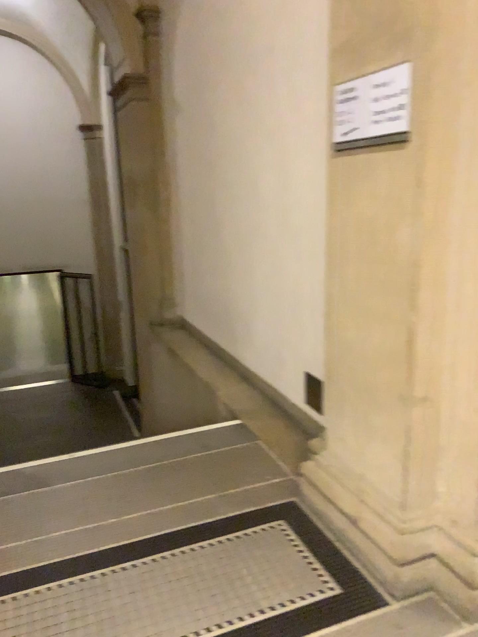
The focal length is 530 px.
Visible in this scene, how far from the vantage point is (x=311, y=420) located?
3.15m

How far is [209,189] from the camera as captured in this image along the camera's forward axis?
434 cm

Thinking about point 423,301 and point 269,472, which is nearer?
point 423,301

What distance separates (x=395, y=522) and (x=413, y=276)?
934 millimetres

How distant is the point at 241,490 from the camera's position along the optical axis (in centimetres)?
260

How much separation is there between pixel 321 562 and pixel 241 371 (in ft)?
7.21

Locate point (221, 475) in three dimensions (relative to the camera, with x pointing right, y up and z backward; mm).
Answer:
(-96, -824, -2752)

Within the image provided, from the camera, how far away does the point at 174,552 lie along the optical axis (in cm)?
218

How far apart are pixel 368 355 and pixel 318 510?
2.55 ft

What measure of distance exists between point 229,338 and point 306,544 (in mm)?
2283

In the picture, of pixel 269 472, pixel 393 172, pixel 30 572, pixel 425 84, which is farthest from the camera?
pixel 269 472

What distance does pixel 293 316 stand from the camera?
3.19 metres

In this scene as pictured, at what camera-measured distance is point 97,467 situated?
2.86 metres

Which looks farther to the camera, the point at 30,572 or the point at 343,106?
the point at 30,572

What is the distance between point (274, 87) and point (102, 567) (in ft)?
8.61

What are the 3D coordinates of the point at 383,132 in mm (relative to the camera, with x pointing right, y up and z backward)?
(475, 613, -1757)

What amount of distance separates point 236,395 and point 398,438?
2.02m

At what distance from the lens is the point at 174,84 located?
16.4 feet

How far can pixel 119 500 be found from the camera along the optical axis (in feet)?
8.39

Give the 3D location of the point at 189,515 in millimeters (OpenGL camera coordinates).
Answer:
(-232, -906, -2418)

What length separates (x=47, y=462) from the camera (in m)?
2.88

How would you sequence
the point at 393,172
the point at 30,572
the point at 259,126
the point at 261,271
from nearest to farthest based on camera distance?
the point at 393,172 < the point at 30,572 < the point at 259,126 < the point at 261,271
